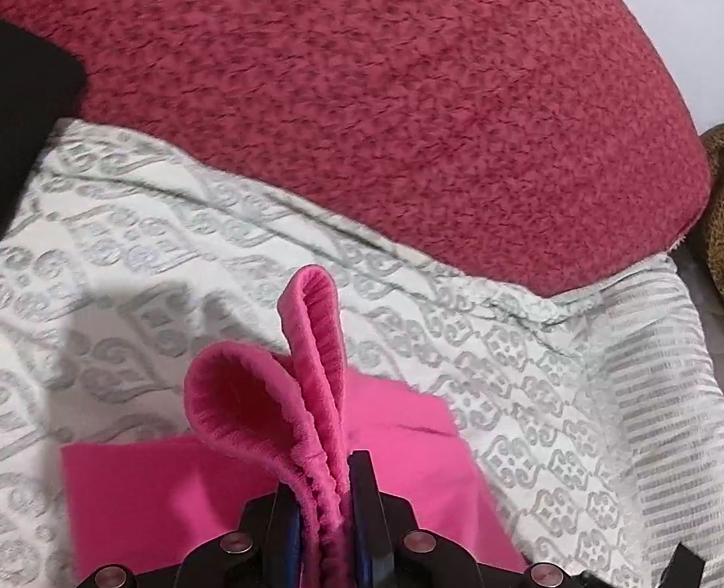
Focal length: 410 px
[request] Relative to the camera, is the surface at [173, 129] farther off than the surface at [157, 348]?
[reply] Yes
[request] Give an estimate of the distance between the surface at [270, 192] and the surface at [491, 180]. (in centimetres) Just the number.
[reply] 25.1
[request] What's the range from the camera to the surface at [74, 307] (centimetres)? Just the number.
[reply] 24.1
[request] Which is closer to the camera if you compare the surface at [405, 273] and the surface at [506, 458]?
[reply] surface at [506, 458]
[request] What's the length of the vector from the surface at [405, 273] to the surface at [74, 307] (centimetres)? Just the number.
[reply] 33.7
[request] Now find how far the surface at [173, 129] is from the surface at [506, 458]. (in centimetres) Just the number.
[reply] 48.5
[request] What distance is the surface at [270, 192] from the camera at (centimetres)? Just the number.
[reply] 40.8
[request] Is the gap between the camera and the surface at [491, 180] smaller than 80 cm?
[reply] Yes
